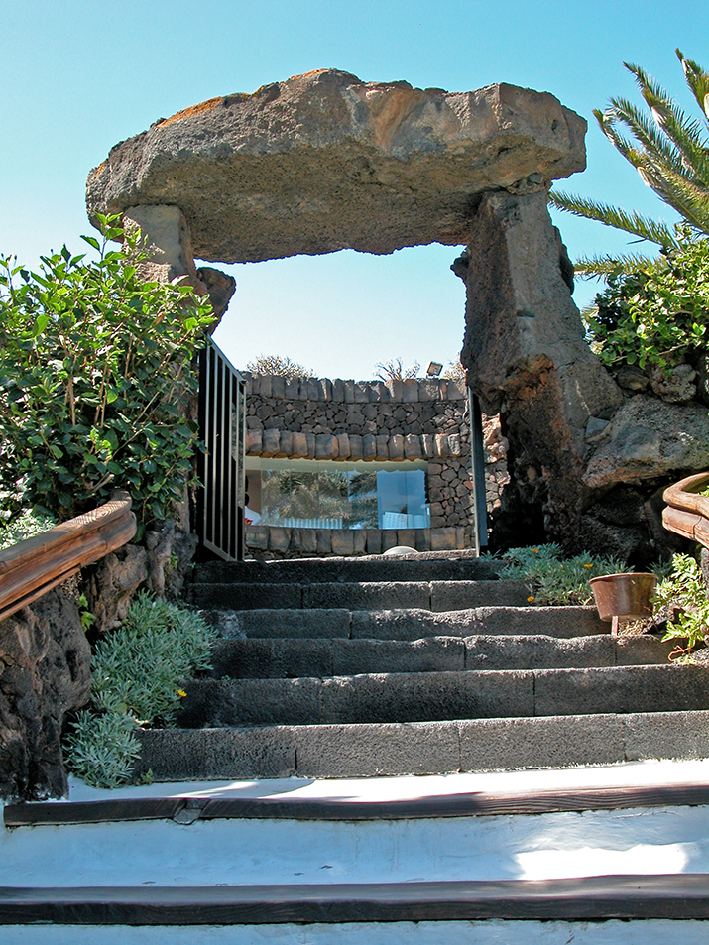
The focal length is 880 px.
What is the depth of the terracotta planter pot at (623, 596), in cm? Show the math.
Opposite edges: (589, 581), (657, 581)
Physical size ≈ 33.8 cm
Apparent size = 657 - 589 = 68 px
Distance from the camera = focal length * physical size / apparent size = 880 * 33.8 / 68 = 437.4 cm
